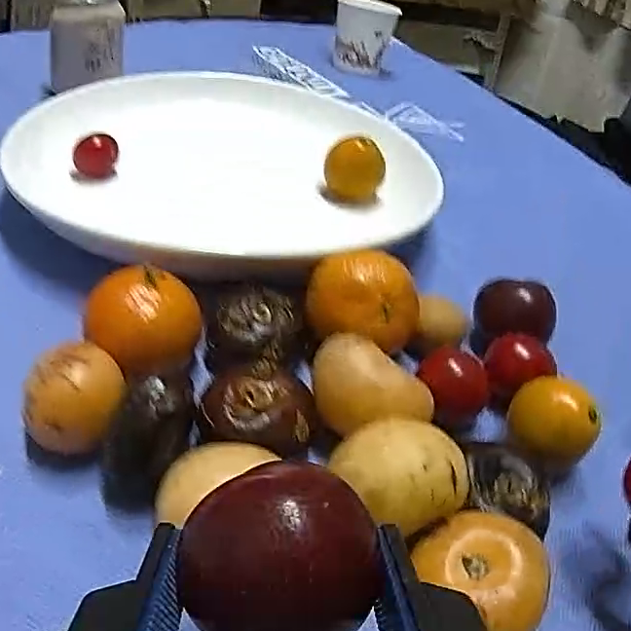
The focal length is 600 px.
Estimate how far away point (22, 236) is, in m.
0.291
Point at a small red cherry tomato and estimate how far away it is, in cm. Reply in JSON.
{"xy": [94, 155], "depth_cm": 31.2}
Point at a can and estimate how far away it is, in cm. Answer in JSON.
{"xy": [88, 40], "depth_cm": 40.9}
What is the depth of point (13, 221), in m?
0.300
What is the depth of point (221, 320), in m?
0.233
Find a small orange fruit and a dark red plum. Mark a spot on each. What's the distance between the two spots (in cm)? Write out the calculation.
Small orange fruit: pixel (355, 169), depth ~ 32.7 cm
Dark red plum: pixel (278, 574), depth ~ 9.6 cm
Offset in the image plane ~ 16.3 cm
Depth offset = 32.7 - 9.6 = 23.1 cm
Straight-line distance = sqrt(offset in the image plane**2 + depth offset**2) = sqrt(16.3**2 + 23.1**2) = 28.3 cm
